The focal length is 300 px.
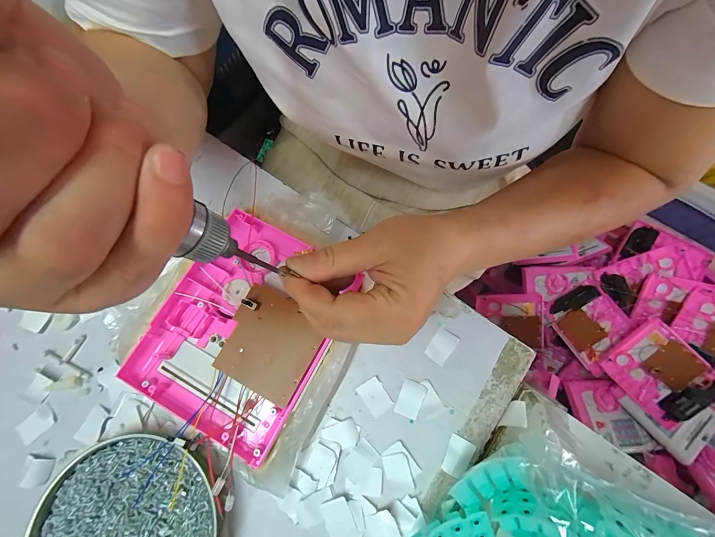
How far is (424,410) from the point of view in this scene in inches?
10.40

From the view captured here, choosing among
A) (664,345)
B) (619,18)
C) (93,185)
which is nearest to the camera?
(93,185)

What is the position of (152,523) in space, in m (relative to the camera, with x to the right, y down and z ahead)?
(-0.161, 0.200, 0.239)

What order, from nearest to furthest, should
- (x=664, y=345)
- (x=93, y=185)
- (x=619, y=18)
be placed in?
(x=93, y=185) < (x=619, y=18) < (x=664, y=345)

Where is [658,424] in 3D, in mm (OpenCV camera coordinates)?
(558, 289, 564)

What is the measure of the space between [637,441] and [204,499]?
0.767 metres

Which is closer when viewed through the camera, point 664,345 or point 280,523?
point 280,523

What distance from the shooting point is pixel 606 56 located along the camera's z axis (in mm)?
165

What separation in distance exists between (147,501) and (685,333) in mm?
892

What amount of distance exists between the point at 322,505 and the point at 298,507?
0.061 feet

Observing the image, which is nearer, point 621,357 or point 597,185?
point 597,185

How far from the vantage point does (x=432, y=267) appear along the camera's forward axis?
182mm

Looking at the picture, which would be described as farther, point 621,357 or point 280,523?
point 621,357

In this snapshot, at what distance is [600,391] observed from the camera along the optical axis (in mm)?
614

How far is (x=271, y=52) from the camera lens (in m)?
0.215

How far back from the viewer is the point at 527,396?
0.257 meters

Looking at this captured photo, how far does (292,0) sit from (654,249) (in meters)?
0.825

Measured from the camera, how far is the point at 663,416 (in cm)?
55.9

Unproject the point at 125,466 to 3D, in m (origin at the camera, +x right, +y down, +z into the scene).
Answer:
(-0.183, 0.156, 0.240)

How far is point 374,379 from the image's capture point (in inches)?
10.63

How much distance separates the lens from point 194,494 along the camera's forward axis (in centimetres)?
24.2

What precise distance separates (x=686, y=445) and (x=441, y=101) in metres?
0.784

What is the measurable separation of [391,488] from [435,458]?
0.043 metres
